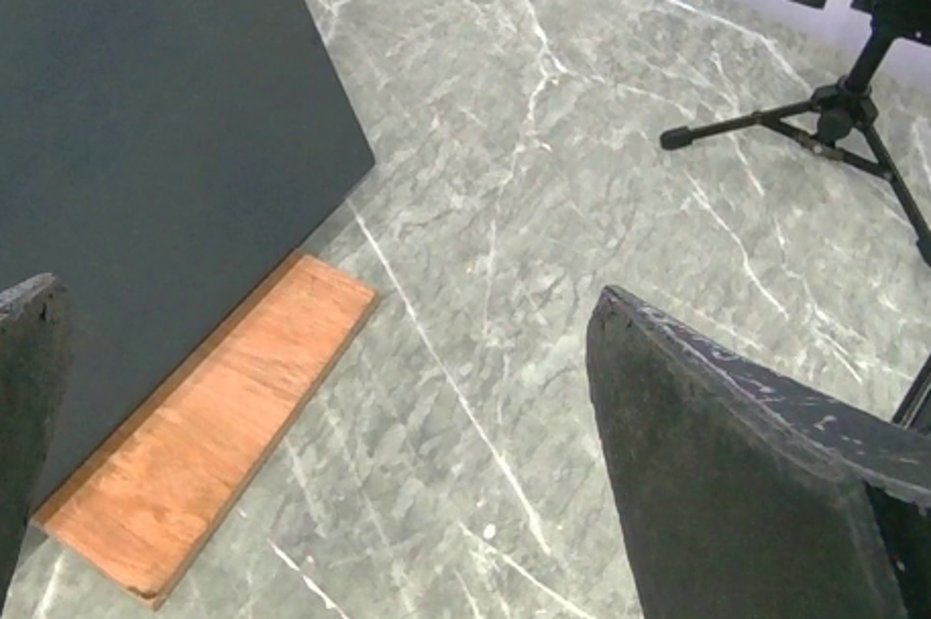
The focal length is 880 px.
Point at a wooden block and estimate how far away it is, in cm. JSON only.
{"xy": [135, 510], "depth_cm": 46.3}
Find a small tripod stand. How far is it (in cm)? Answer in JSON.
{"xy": [844, 106], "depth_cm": 59.0}
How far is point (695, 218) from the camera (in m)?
0.610
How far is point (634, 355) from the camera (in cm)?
12.6
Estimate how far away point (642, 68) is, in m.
0.709
